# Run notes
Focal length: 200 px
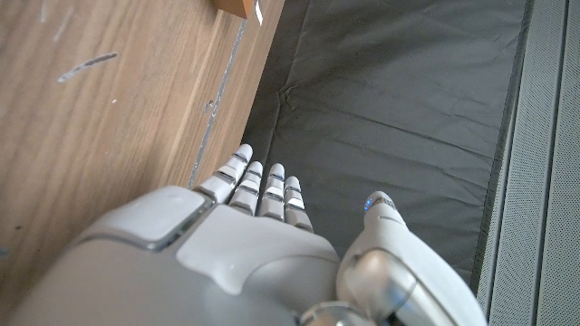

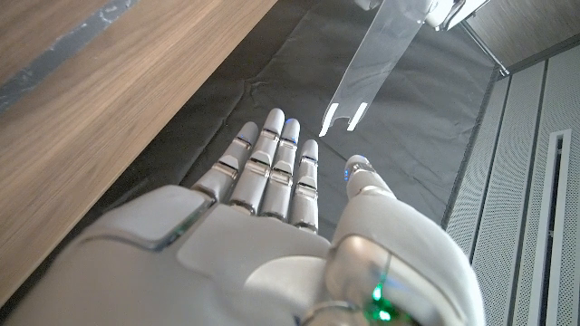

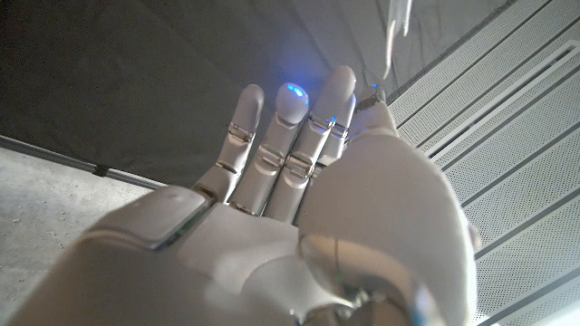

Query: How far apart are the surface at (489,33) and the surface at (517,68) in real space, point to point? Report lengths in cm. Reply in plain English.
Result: The Euclidean distance from the surface at (489,33) to the surface at (517,68) measures 33.5 centimeters.
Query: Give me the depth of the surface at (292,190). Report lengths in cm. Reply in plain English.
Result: Measured from the camera, the surface at (292,190) is 11.3 centimeters away.
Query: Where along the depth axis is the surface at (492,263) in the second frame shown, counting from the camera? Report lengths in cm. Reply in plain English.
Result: The depth of the surface at (492,263) in the second frame shown is 110.6 centimeters.
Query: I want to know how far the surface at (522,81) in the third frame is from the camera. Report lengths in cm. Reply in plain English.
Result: The distance between the lens and the surface at (522,81) in the third frame is 118.3 centimeters.
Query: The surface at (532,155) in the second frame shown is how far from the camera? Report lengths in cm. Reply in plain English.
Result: As far as I can tell, the surface at (532,155) in the second frame shown is 124.7 centimeters from the camera.
